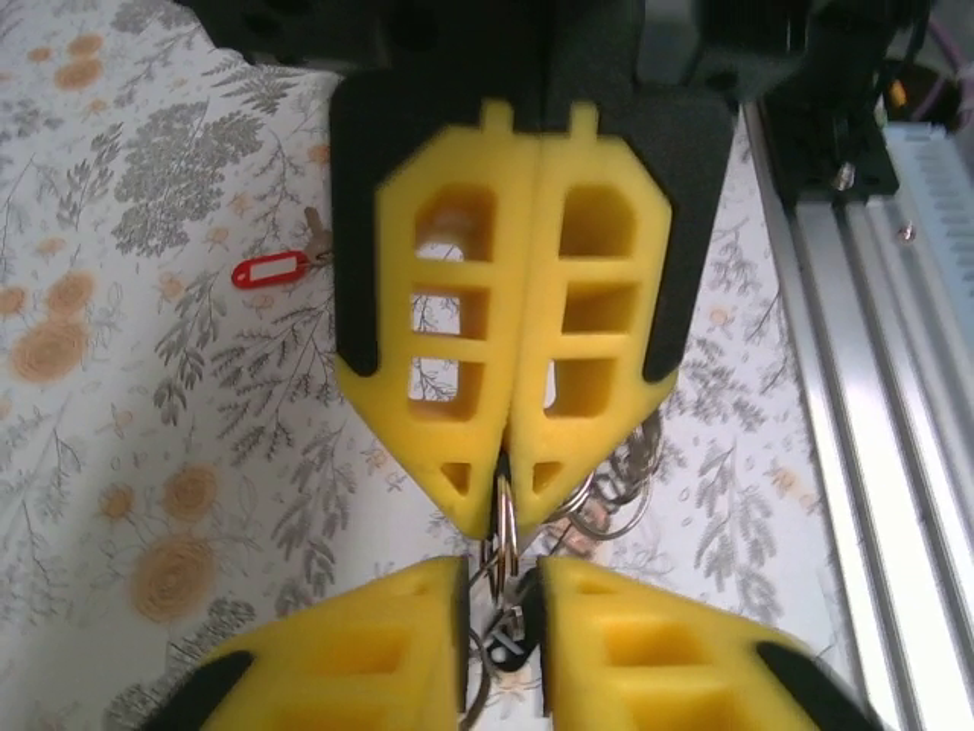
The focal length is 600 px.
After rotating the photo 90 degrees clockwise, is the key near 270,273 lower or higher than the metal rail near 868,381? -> higher
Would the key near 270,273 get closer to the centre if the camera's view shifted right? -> no
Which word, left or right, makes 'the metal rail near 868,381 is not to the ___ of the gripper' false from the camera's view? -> right
